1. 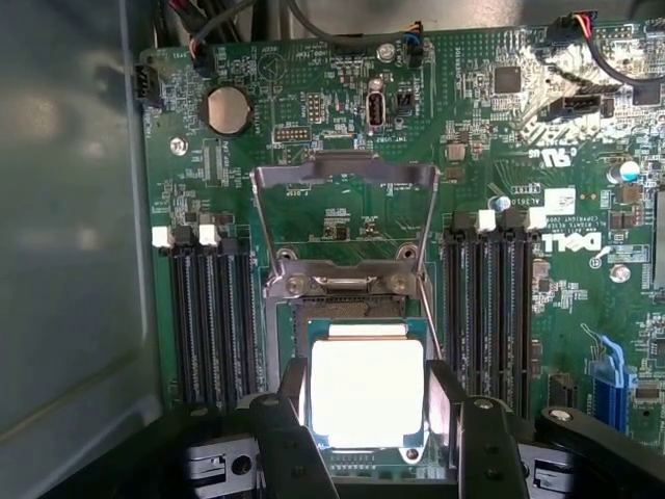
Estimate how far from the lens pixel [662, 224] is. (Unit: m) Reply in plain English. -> 0.173 m or so.
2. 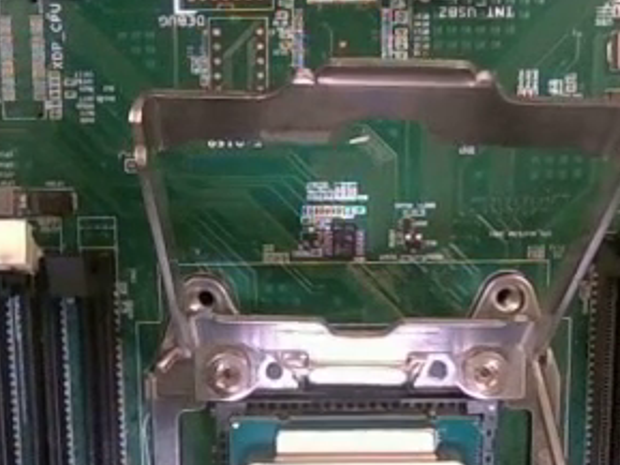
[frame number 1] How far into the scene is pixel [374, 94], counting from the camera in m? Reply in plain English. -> About 0.167 m from the camera.
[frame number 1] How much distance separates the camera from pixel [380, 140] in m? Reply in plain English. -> About 0.179 m.
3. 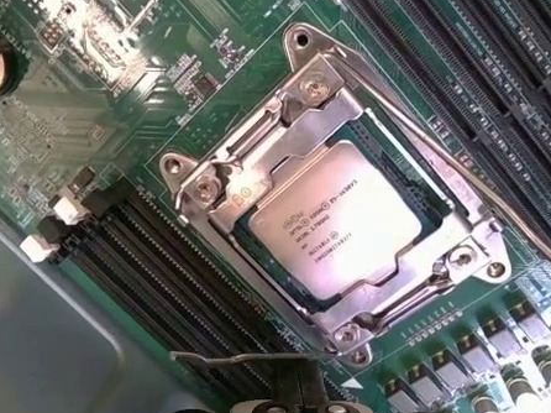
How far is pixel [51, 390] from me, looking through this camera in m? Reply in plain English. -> Approximately 0.146 m.
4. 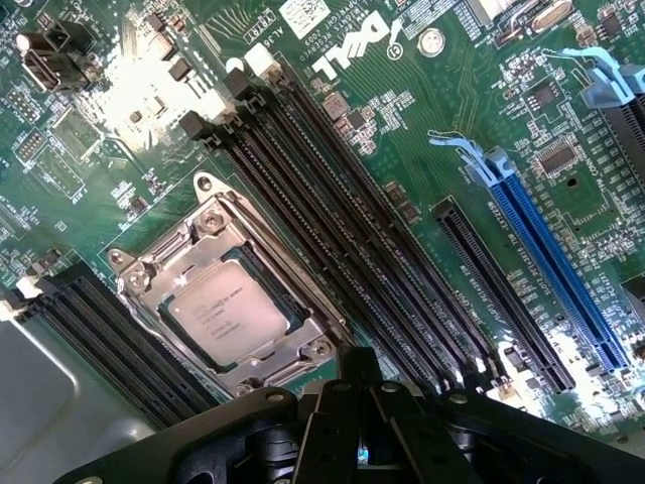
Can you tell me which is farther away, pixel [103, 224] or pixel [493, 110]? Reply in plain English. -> Pixel [103, 224] lies farther out.
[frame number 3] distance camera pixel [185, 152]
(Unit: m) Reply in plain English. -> Approximately 0.158 m.
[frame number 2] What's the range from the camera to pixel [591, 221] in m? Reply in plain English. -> Looks like 0.150 m.
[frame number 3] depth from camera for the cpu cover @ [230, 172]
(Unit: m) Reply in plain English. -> I'd say 0.153 m.
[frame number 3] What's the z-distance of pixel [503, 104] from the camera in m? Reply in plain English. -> Approximately 0.138 m.
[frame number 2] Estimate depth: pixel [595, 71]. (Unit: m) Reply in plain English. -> Looks like 0.151 m.
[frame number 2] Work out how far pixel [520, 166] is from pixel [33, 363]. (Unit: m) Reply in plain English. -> 0.095 m or so.
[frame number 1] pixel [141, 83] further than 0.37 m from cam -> No.
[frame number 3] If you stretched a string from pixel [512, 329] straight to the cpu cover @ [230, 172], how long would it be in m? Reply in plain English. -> About 0.107 m.
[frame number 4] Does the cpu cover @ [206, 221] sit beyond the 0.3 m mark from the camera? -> No.
